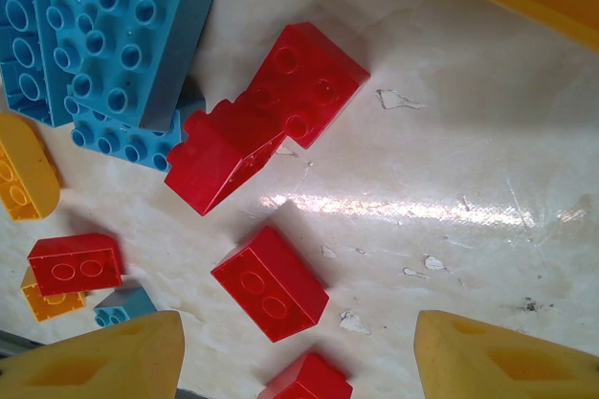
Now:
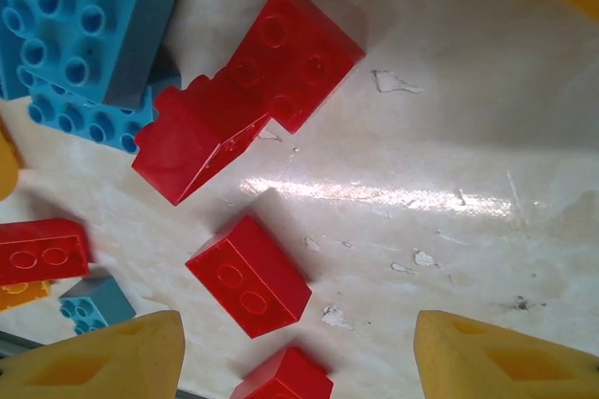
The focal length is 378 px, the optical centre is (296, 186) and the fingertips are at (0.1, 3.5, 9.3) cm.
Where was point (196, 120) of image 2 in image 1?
[220, 139]
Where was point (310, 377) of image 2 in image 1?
[330, 381]
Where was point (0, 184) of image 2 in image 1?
[44, 202]
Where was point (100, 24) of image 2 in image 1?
[138, 59]
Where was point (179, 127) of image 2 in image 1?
[205, 146]
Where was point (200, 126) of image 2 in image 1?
[224, 144]
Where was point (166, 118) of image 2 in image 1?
[193, 138]
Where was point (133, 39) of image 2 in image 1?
[165, 71]
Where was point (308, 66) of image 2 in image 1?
[318, 89]
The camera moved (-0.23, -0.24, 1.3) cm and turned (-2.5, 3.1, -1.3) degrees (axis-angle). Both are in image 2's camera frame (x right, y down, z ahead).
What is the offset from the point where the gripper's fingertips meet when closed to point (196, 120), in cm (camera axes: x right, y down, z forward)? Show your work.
Match in image 1: (220, 139)
Lens distortion: small
Corrected for the turn = (220, 139) rotated by (2.5, -3.1, 1.3) degrees = (199, 119)
Disparity in x = 199 - 196 = 3 px, too small to triangulate
Depth: about 10.3 cm
Right of the camera = (x - centre x) * depth / focal length = (196 - 296) * 10.3 / 378 = -2.7 cm
Down from the camera = (y - centre y) * depth / focal length = (120 - 186) * 10.3 / 378 = -1.8 cm
From the fingertips = (right, down, depth) - fingertips = (-2.7, -1.8, 10.3) - (0.1, 3.5, 9.3) = (-2.8, -5.3, 1.0) cm
If I closed now, would that point be between the fingertips? no
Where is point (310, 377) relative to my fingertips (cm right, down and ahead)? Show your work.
Match in image 1: (330, 381)
Lens distortion: small
Corrected for the turn = (330, 381) rotated by (2.5, -3.1, 1.3) degrees = (305, 360)
Disparity in y = 360 - 377 = -17 px
Pixels from centre = 360 - 186 = 174 px
Depth = (focal length * move down - pixels from centre * move ahead) / disparity = (378 * (-0.24) - 174 * 1.3) / (-17) = (-90.72 - 226.2) / (-17) = -316.92 / (-17) = 18.6 cm
Right of the camera = (x - centre x) * depth / focal length = (310 - 296) * 18.6 / 378 = 0.7 cm
Down from the camera = (y - centre y) * depth / focal length = (377 - 186) * 18.6 / 378 = 9.4 cm
From the fingertips = (right, down, depth) - fingertips = (0.7, 9.4, 18.6) - (0.1, 3.5, 9.3) = (0.6, 5.9, 9.3) cm
If I closed now, would that point be between the fingertips? no
